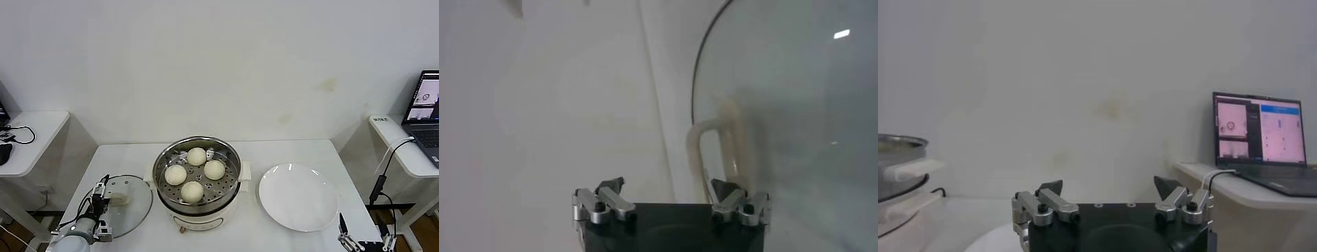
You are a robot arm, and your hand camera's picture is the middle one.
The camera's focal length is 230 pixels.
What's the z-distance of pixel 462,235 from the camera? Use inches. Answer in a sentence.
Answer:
The depth is 18.9 inches.
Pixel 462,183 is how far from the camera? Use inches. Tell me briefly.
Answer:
Roughly 18.6 inches.
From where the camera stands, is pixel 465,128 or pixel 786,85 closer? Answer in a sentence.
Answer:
Pixel 786,85 is nearer the lens.
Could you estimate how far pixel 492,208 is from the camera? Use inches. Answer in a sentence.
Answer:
That's 19.2 inches.
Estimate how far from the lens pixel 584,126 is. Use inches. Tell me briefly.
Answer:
Looks like 20.1 inches.
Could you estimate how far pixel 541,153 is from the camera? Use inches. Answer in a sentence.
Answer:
It's 19.6 inches away.
